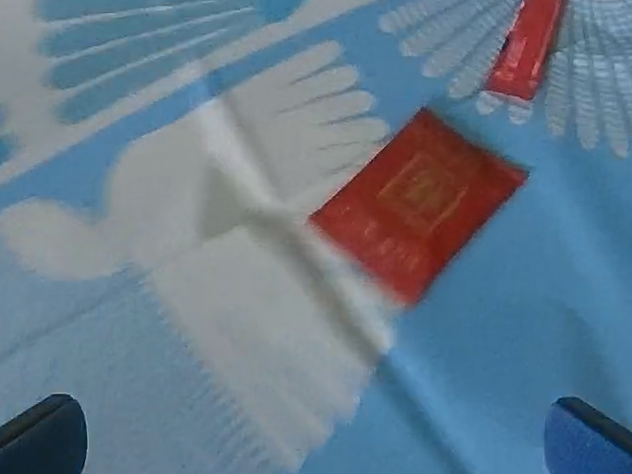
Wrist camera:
What depth does the camera see the thin red stick packet at pixel (533, 29) at in m? No need to be exact. Number only.
Answer: 0.34
Estimate depth: the flat red packet at pixel (419, 192). Report lengths in m. No need to be exact. Number only.
Answer: 0.30
What's the flat red packet at pixel (419, 192)'s width in m? No need to be exact. Number only.
Answer: 0.05
